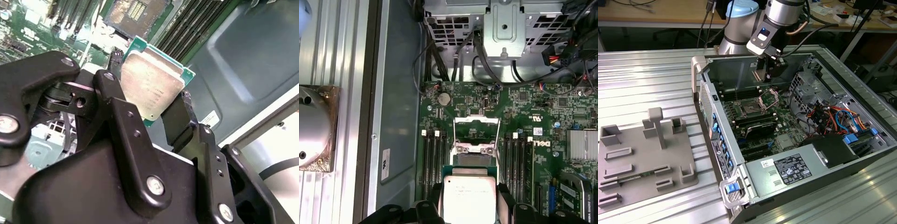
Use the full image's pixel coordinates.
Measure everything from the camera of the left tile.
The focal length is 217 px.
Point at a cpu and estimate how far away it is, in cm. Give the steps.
Location: (158, 80)
Edge pixels: (122, 65), (172, 101)
Size in the image = √((172 - 122)² + (101 - 65)²) = 62 px
Real size ≈ 4.3 cm
Distance = focal length × real size / size in the image = 217 × 4.3 / 62 = 15.0 cm
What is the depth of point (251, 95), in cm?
17.7
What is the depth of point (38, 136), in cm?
25.2
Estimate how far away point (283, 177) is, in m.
0.304
